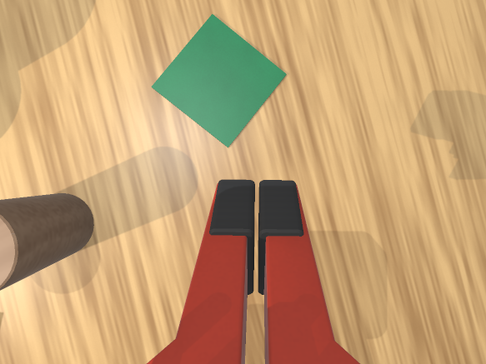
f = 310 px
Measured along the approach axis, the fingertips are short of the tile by fourteen centimetres.
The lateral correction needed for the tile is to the left.
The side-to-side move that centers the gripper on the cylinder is ten centimetres left.
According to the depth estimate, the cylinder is fourteen centimetres from the camera.
